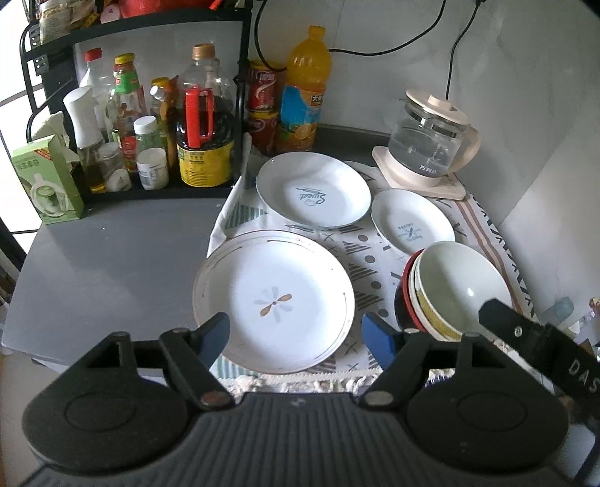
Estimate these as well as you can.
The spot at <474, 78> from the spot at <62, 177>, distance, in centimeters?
91.2 centimeters.
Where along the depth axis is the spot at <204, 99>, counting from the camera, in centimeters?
34.0 centimeters.
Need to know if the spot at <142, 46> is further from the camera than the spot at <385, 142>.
No.
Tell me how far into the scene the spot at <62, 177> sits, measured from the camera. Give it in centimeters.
32.6 centimeters.
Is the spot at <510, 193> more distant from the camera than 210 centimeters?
No.
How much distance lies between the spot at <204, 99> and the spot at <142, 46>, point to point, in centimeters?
24.7 centimeters.
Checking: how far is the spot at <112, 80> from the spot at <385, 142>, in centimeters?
63.0 centimeters.
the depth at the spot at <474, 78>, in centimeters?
49.8 centimeters.
